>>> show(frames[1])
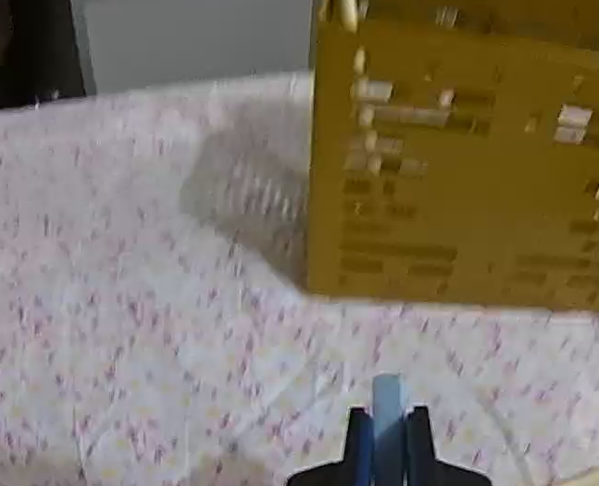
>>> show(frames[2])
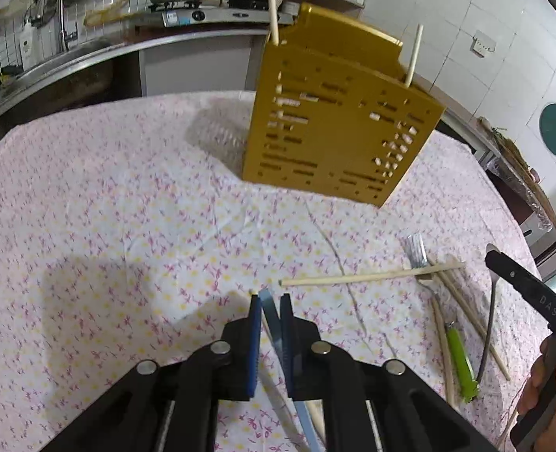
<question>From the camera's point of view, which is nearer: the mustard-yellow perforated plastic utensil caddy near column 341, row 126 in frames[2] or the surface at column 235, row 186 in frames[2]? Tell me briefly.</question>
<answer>That would be the mustard-yellow perforated plastic utensil caddy near column 341, row 126 in frames[2].</answer>
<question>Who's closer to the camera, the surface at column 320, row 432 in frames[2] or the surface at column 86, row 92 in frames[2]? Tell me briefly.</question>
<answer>That's the surface at column 320, row 432 in frames[2].</answer>
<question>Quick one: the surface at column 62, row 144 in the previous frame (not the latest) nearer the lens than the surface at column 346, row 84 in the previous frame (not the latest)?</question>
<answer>nope</answer>
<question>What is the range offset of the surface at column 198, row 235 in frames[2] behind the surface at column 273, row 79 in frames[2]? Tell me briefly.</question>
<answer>Roughly 1.3in.</answer>
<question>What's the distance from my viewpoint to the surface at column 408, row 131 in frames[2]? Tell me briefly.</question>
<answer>6.8in.</answer>
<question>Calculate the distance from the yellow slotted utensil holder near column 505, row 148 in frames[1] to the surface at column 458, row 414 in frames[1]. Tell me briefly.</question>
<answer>4.2in or so.</answer>
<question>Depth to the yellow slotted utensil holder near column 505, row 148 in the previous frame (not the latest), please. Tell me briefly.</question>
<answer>That's 7.8in.</answer>
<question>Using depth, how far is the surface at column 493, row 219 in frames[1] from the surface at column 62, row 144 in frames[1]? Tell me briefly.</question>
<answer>I'd say 10.7in.</answer>
